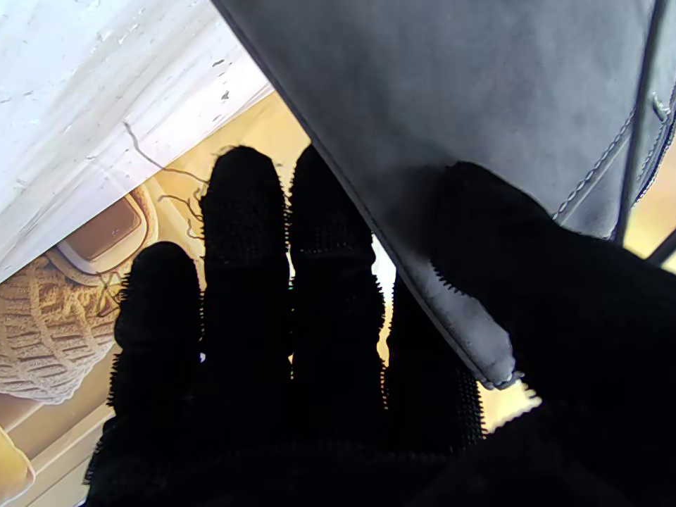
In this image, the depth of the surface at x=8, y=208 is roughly 278 millimetres.
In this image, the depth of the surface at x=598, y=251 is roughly 61 millimetres.
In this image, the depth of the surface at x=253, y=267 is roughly 92 millimetres.
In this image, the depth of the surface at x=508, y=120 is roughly 112 millimetres.
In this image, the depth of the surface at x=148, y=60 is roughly 227 millimetres.
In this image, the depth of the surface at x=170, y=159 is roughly 465 millimetres.
